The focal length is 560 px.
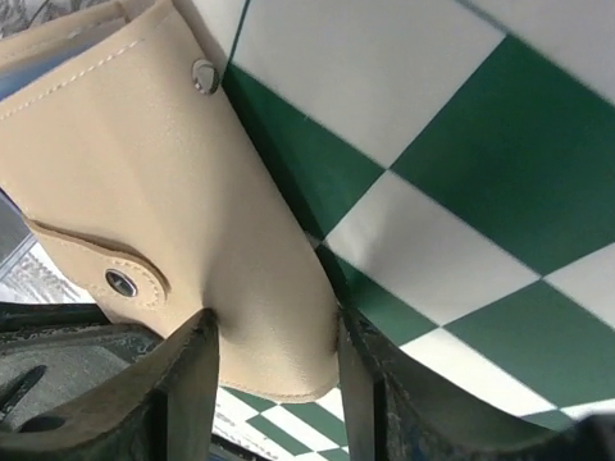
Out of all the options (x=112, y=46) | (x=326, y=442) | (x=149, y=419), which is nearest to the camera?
(x=149, y=419)

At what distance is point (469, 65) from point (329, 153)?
0.121 feet

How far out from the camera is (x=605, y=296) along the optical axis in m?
0.106

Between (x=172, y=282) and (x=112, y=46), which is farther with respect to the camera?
(x=172, y=282)

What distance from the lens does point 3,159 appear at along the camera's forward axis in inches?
5.15

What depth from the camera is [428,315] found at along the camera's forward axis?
0.463 feet

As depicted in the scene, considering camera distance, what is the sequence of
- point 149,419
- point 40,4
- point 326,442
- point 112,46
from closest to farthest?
point 149,419, point 112,46, point 40,4, point 326,442

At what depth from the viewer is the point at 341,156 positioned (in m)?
0.114

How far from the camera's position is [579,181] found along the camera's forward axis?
0.295ft

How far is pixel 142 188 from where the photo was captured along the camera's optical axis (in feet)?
0.382

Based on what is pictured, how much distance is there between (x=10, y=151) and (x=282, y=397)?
3.81 inches

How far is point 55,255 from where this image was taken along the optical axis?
0.495ft

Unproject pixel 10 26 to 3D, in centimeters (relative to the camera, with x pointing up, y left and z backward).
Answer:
(5.3, 7.7, -14.1)

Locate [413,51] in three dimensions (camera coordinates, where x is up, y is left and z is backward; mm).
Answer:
(28, -16, -87)

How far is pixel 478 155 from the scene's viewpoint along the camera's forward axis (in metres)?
0.096

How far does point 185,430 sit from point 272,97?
0.213 ft

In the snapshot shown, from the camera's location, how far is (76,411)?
0.251ft

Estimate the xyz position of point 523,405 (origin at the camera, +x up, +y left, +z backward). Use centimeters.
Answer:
(-4.7, -5.8, -15.0)

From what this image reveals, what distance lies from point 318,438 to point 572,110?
0.232 metres

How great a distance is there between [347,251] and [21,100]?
0.081 metres

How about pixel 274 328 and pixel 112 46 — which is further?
pixel 274 328

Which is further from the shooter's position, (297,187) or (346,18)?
(297,187)

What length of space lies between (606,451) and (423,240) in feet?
0.289
